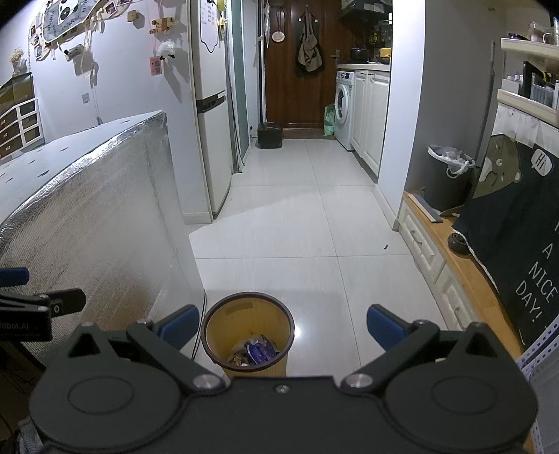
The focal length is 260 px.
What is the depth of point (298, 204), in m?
1.64
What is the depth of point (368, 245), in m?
1.30
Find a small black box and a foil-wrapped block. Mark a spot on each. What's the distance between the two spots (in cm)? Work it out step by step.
Small black box: pixel (270, 133), depth ≈ 245.9 cm
Foil-wrapped block: pixel (92, 213), depth ≈ 34.4 cm
Difference in the image plane ≈ 106.4 cm
Depth difference = 245.9 - 34.4 = 211.5 cm
Straight-line distance = sqrt(difference in the image plane^2 + depth difference^2) = sqrt(106.4^2 + 211.5^2) = 236.8 cm
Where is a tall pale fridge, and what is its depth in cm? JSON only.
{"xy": [208, 49], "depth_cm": 102.1}
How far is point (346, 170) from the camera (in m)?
2.08
